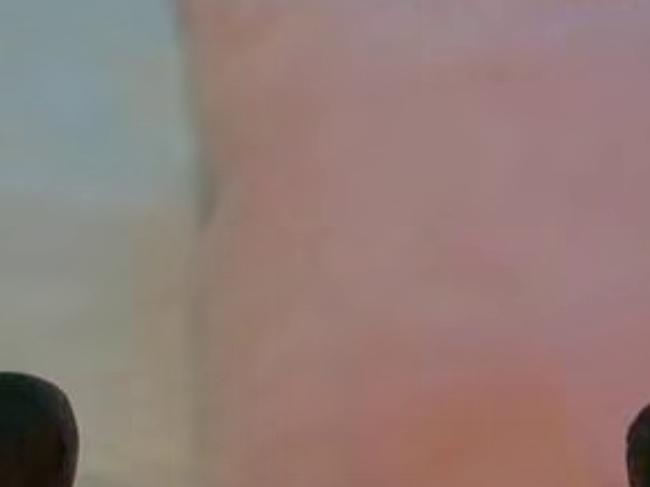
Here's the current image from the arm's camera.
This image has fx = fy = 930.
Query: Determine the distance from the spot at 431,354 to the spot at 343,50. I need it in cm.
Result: About 11.5 cm.
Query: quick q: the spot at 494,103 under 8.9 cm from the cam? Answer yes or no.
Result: No.
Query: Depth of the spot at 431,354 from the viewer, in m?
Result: About 0.154 m.
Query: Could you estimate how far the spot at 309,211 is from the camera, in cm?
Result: About 20.6 cm.
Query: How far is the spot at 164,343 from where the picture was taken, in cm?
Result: About 30.8 cm.
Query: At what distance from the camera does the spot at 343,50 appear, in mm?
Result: About 246 mm.
